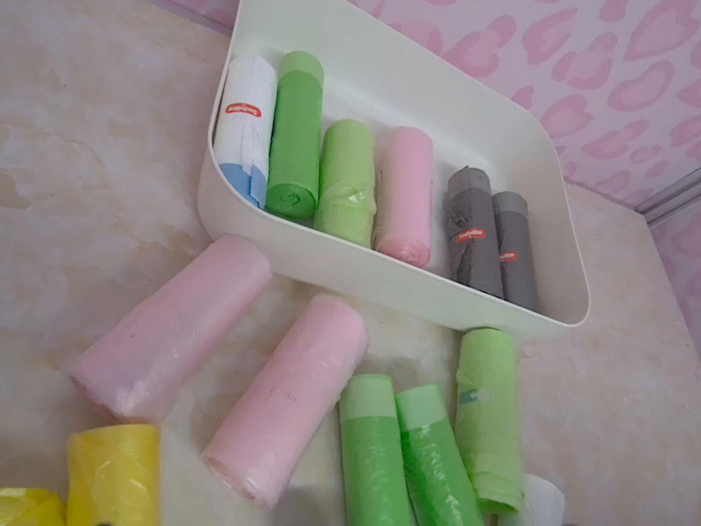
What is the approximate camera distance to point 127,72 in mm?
364

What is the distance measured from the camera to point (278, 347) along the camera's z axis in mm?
291

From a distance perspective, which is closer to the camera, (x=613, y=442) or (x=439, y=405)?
(x=439, y=405)

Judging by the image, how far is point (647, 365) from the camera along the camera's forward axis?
562mm

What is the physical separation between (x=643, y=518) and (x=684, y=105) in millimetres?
491

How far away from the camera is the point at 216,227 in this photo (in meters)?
0.30

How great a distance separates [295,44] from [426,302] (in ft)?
0.87

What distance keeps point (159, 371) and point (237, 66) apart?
25.0 centimetres

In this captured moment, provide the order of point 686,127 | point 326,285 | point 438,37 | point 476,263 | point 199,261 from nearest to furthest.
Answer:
point 199,261 < point 326,285 < point 476,263 < point 438,37 < point 686,127

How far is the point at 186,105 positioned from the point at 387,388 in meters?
0.28

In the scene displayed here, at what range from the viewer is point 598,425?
46.2 cm

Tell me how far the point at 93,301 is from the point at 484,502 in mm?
301

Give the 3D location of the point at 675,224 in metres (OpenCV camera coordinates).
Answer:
(0.543, -0.056, 0.761)

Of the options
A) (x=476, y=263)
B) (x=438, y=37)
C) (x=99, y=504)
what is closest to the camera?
(x=99, y=504)

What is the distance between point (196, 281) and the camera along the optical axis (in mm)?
268

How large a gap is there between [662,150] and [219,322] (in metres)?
0.71

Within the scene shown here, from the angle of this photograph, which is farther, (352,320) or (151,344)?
(352,320)

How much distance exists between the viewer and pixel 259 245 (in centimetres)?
30.1

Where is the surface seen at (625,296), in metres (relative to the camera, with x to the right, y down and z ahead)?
(0.372, 0.045, 0.608)

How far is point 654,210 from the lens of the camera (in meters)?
0.77

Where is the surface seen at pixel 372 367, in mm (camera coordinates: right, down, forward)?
(17, 81, 354)

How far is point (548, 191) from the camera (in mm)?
491

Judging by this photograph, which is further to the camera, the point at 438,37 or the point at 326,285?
the point at 438,37
